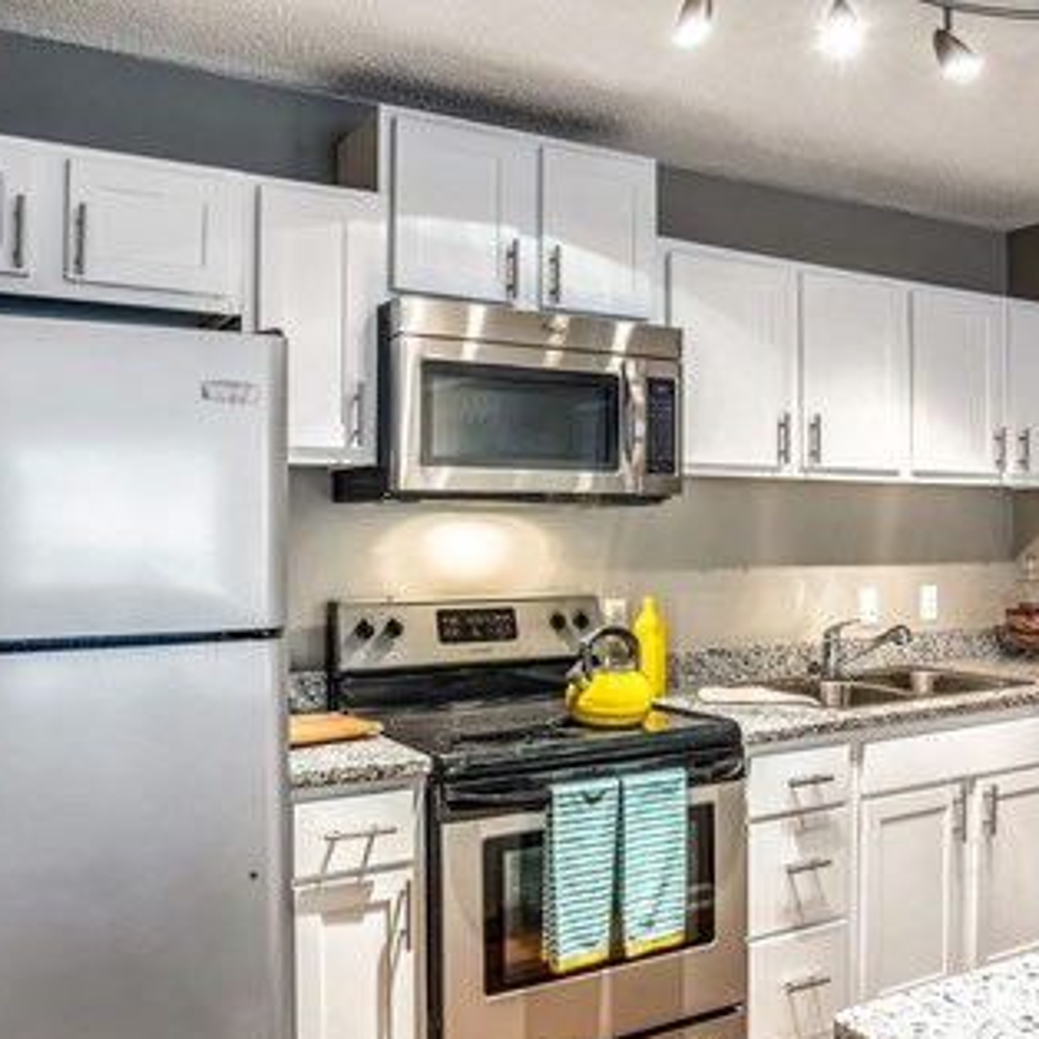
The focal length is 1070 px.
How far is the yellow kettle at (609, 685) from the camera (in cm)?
246.7
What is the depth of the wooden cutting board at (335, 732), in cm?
231.8
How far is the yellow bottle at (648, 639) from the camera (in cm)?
292.8
